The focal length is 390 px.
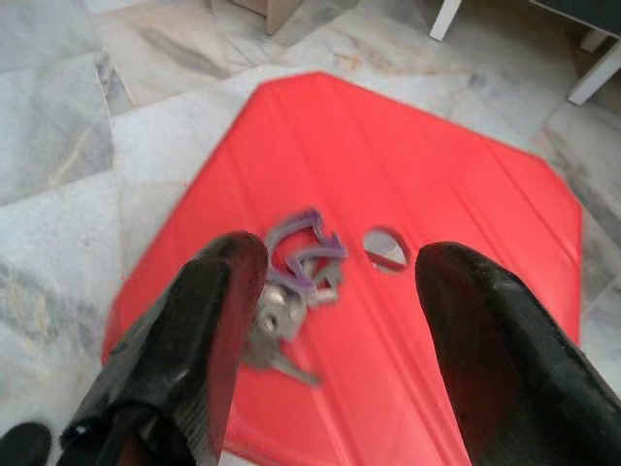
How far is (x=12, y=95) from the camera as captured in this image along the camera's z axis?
78.4 cm

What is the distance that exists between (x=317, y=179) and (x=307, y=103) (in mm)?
70

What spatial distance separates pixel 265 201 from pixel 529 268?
18.1 cm

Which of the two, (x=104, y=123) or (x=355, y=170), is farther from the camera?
(x=104, y=123)

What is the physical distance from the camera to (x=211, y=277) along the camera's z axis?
0.069m

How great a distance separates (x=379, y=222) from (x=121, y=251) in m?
0.552

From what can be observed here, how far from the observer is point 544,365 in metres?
0.057

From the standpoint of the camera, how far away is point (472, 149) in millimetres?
297

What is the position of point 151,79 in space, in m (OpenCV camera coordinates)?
(-0.341, -0.317, 0.840)

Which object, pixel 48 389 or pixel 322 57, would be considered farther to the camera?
pixel 322 57

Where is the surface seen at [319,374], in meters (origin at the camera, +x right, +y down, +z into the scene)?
(0.006, 0.079, 0.207)

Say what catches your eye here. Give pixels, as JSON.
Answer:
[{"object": "purple ring", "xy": [303, 279]}]

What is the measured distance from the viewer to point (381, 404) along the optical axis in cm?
20.4

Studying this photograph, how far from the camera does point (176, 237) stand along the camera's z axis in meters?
0.235

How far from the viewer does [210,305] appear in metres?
0.064

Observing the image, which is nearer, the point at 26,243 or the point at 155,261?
the point at 155,261

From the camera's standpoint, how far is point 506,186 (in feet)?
0.936

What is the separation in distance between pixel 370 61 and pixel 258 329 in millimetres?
879
